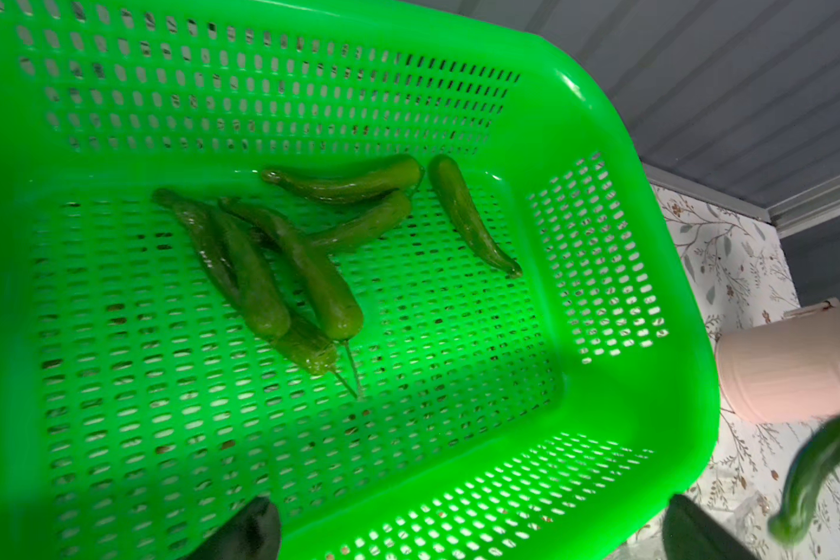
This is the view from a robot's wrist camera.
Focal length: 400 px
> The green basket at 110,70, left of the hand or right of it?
left
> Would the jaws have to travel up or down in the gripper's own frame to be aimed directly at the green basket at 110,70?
It's up in the gripper's frame.
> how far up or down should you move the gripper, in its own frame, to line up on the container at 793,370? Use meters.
Move the gripper 0.132 meters down.
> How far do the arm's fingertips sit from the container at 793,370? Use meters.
I'd put it at 0.389 meters.
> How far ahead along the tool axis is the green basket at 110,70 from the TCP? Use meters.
0.130 meters ahead.
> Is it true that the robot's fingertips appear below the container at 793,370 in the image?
Yes.
